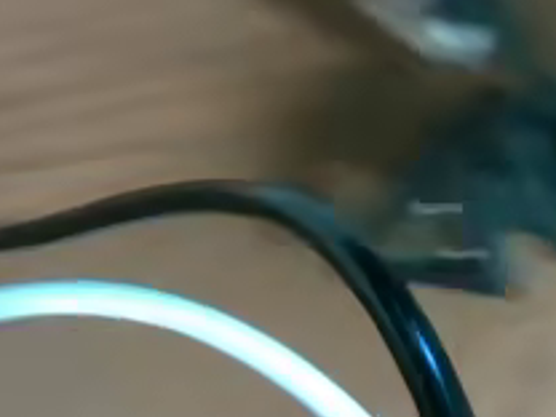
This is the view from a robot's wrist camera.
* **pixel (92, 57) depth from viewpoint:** 0.42m.
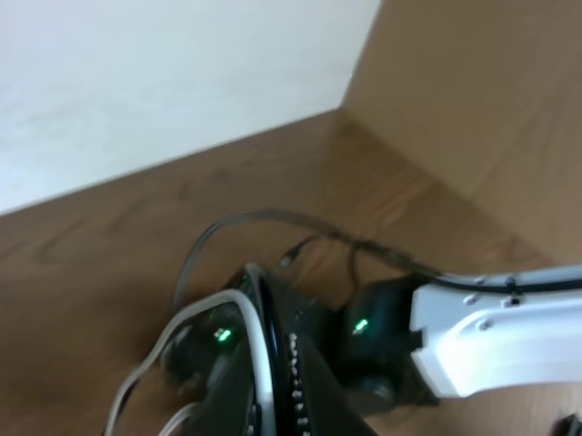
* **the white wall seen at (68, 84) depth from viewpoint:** 0.51m.
